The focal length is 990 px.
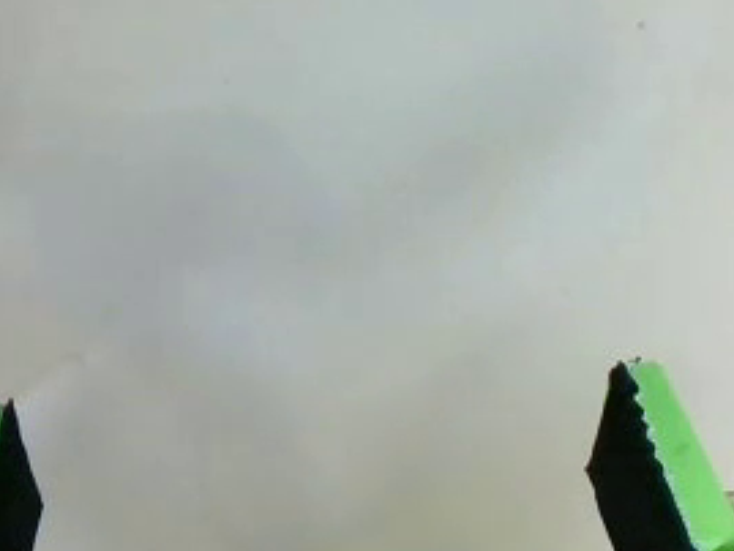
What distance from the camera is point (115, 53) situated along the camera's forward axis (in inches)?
9.23

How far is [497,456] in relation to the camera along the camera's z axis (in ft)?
0.784

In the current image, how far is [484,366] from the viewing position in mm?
237

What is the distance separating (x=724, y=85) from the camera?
0.232 metres

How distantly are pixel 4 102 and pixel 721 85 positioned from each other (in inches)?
7.08

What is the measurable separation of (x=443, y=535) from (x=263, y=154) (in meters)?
0.104

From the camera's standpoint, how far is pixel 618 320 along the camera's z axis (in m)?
0.236

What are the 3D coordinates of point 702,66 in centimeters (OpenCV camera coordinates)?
(8.4, -4.9, 23.2)

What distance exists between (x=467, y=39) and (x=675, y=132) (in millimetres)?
56

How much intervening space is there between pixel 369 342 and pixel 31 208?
0.296 ft

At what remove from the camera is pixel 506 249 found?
0.773 feet

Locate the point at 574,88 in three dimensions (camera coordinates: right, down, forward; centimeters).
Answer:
(5.1, -4.4, 23.3)

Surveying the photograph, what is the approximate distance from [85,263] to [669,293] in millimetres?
143

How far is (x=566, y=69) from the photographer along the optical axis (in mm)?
233

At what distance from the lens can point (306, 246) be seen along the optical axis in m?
0.237

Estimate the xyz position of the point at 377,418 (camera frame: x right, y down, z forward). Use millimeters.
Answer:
(3, 35, 239)

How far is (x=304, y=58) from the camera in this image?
23.4 cm

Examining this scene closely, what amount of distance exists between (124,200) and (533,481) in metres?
0.122
